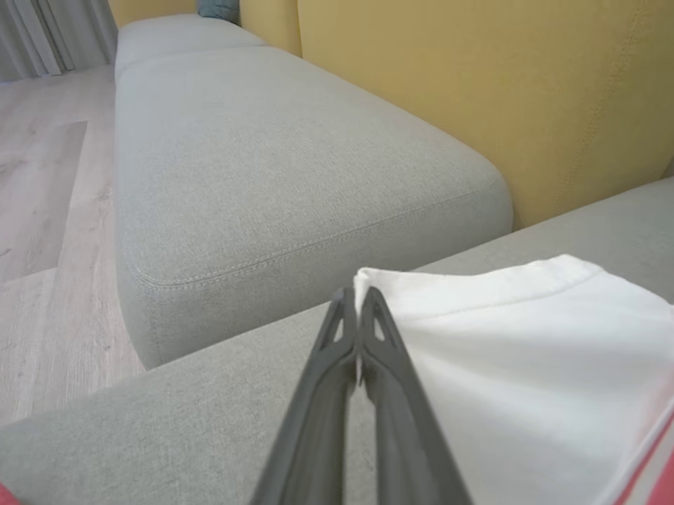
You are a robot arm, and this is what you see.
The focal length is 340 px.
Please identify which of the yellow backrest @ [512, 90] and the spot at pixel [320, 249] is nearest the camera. the spot at pixel [320, 249]
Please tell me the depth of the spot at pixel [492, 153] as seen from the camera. 0.583 metres
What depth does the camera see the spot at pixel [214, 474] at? 0.181 metres
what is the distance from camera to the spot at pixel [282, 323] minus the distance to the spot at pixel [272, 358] 0.041 metres
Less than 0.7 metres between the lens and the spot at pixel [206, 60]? no
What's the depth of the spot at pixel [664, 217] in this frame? 0.349 metres
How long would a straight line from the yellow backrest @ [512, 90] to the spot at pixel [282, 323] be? 0.496 metres
